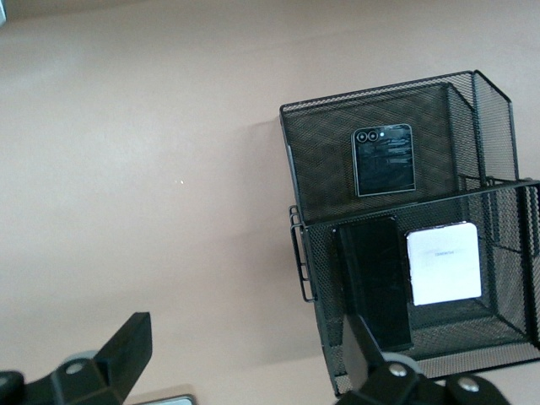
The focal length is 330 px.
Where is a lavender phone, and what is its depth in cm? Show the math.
Pixel: (444, 264)
Edge pixels: (440, 227), (449, 301)
Apparent size = √((449 - 440)² + (301 - 227)²) = 75 px
True size ≈ 8.5 cm
Distance = focal length × true size / apparent size = 330 × 8.5 / 75 = 37.4 cm
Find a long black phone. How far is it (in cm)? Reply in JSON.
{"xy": [373, 278], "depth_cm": 35.8}
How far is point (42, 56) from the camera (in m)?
0.461
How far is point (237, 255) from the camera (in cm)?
49.4
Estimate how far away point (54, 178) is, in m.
0.481
